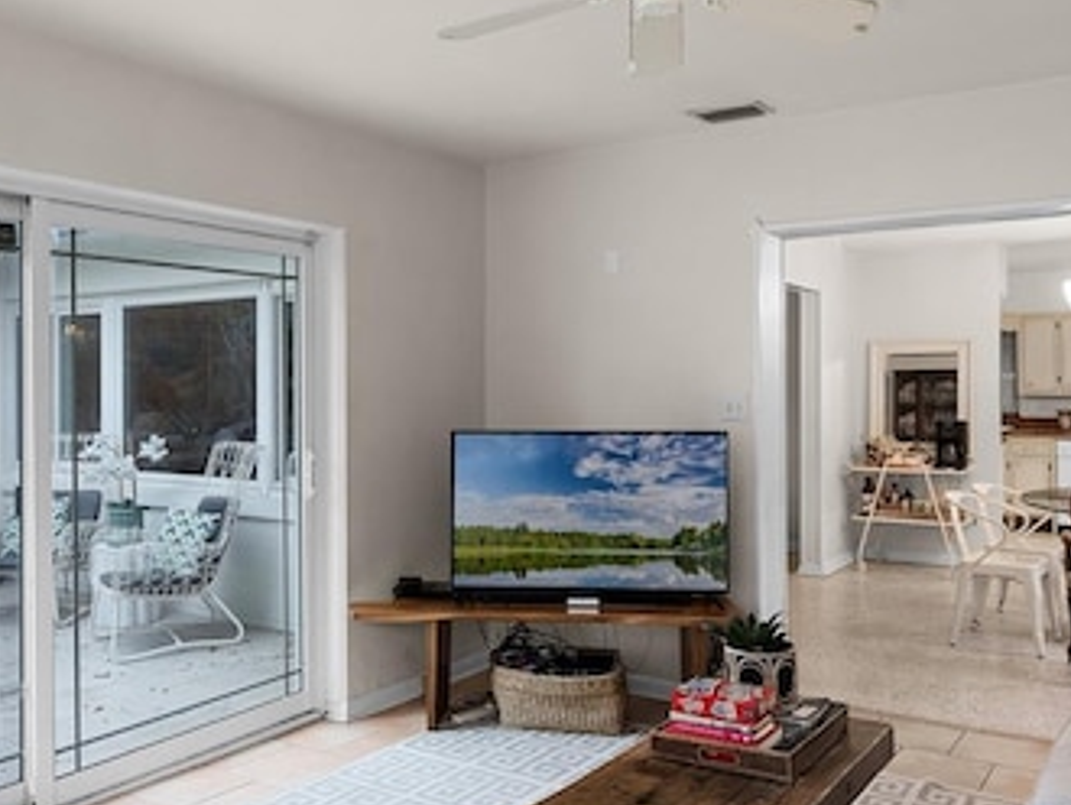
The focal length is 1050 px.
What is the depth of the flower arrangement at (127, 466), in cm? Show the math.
Endpoints: (77, 454), (167, 454)
Real size: about 31.9 cm
Size in pixels = 167 - 77 = 90 px
Distance from the camera = focal length * real size / size in pixels = 1050 * 31.9 / 90 = 372.2 cm
